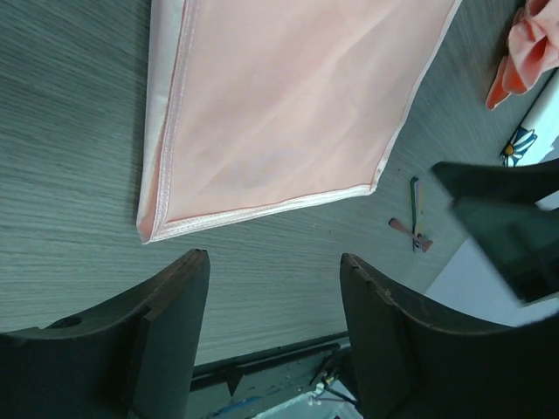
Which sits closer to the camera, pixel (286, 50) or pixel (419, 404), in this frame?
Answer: Pixel (419, 404).
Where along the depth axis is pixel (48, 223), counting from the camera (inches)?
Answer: Roughly 6.6 inches.
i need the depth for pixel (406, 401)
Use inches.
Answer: Roughly 3.0 inches.
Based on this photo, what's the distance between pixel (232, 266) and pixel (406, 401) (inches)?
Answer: Roughly 8.6 inches.
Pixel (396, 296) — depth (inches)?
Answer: Roughly 3.5 inches.
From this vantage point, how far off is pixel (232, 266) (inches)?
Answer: Roughly 11.2 inches.
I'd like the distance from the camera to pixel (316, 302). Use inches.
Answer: Roughly 17.2 inches.
